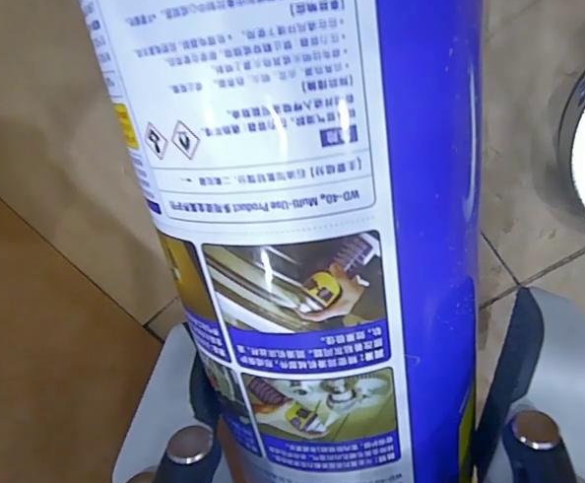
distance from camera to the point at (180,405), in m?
0.10 m

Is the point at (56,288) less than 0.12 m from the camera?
Nope

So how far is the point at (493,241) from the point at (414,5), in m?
0.09 m

